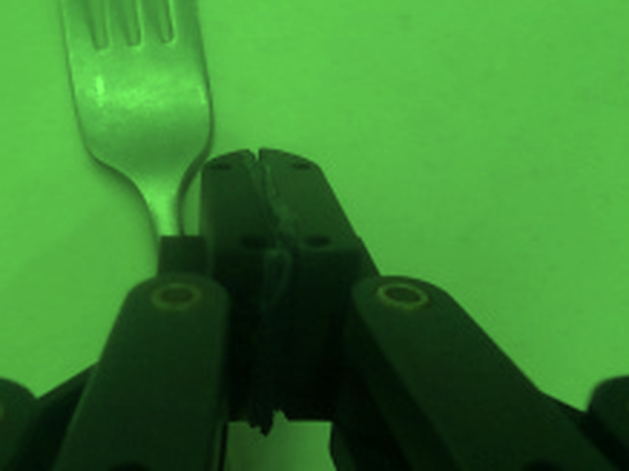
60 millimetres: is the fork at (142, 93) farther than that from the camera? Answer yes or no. Yes.
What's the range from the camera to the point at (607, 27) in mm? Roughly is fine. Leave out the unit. 138
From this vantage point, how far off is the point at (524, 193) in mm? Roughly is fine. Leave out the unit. 128
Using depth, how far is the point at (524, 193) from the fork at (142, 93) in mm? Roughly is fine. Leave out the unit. 75
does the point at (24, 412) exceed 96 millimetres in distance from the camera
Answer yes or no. No.
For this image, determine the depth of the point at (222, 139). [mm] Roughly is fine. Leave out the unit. 112
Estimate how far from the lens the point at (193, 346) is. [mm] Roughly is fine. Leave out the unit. 68
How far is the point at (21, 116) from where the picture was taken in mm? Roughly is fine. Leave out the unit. 103
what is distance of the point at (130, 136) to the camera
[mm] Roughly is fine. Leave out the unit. 107
